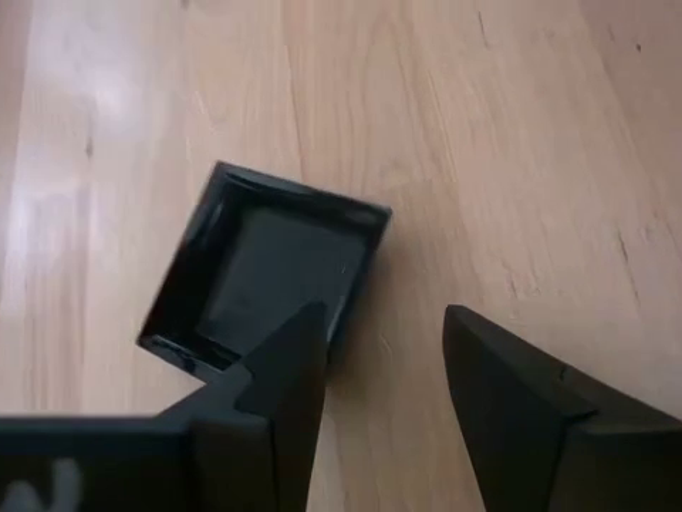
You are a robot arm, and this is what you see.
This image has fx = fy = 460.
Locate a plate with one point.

344,307

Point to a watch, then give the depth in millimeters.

No watch in this image.

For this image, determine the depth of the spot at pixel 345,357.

Approximately 134 mm.

